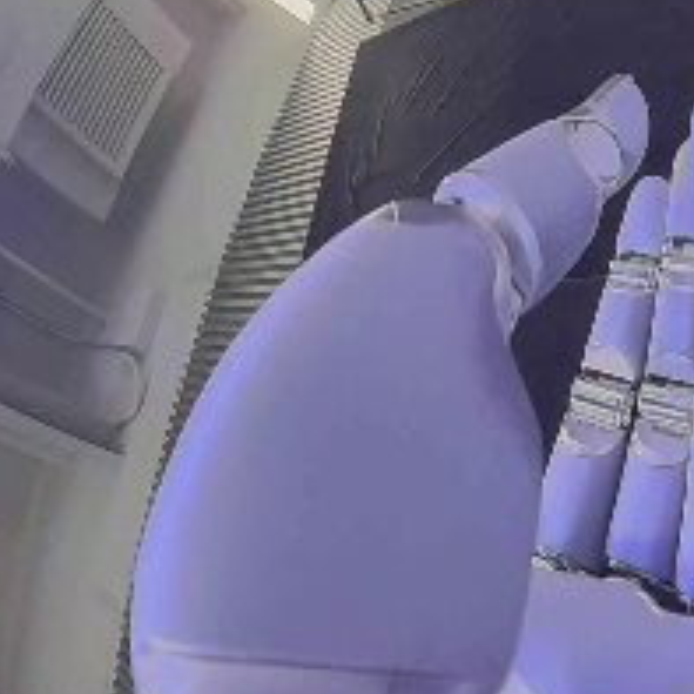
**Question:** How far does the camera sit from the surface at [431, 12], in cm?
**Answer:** 121.7cm

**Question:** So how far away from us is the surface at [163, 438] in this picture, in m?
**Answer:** 1.499m

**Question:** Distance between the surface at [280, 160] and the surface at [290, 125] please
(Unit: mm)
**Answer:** 119mm

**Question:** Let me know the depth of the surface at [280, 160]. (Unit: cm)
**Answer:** 149.4cm

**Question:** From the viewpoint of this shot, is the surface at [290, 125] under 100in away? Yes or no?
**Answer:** yes

